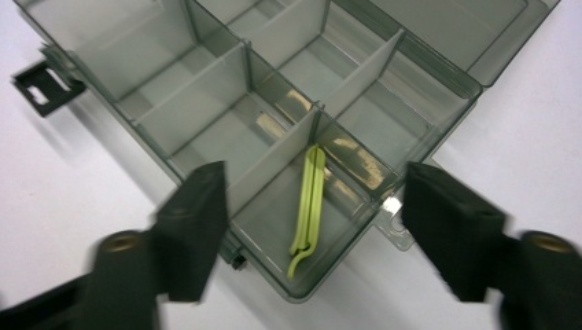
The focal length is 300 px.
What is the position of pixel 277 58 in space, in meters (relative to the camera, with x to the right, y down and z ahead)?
(-0.007, -0.062, 0.176)

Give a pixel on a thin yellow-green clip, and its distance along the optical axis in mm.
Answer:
(309, 206), 156 mm

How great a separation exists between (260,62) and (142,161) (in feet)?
0.275

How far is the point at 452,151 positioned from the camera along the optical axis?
17.4 centimetres

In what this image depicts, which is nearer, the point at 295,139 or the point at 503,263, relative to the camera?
the point at 503,263

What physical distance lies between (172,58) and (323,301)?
0.532 feet

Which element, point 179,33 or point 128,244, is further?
point 179,33

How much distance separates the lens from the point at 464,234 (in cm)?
6.7

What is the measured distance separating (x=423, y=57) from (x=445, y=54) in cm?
5.5

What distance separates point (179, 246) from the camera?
63 mm

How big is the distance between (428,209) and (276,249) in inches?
3.52

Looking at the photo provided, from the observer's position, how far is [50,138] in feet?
0.538

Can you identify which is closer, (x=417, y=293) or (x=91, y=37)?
(x=417, y=293)

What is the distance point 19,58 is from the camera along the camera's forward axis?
180 mm

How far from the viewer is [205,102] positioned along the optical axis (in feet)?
0.499

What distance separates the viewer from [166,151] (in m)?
0.158

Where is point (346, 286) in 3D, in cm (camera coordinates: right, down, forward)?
(2.8, 6.0, 14.7)

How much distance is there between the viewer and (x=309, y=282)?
144mm
